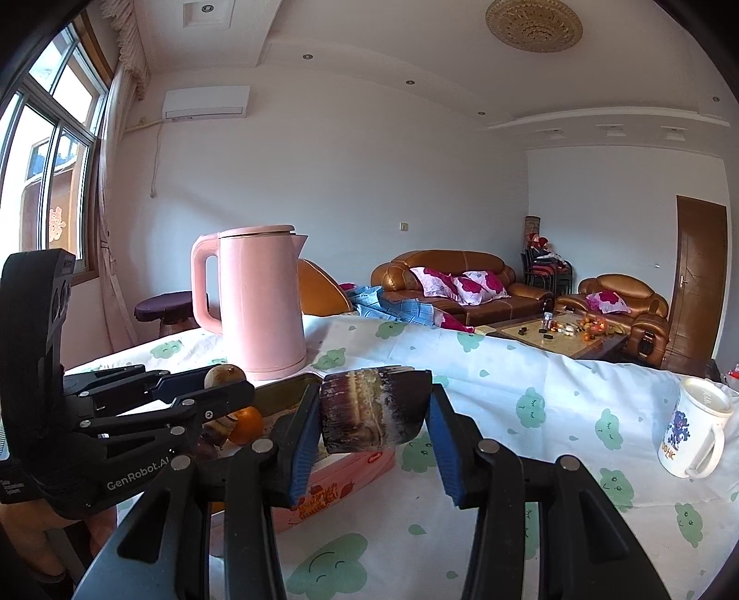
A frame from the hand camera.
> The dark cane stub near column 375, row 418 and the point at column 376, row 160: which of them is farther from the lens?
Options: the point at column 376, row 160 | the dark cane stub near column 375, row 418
the point at column 376, row 160
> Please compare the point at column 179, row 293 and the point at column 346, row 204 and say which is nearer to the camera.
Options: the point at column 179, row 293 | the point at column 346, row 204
the point at column 179, row 293
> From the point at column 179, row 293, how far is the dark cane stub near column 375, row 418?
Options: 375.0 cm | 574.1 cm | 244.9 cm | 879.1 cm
244.9 cm
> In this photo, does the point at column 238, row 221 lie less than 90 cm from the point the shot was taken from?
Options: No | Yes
No
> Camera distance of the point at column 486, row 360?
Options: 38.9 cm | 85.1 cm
38.9 cm
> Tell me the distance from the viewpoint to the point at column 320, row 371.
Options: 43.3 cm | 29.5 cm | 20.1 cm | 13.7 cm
43.3 cm
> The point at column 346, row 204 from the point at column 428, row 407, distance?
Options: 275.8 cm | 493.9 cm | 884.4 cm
275.8 cm
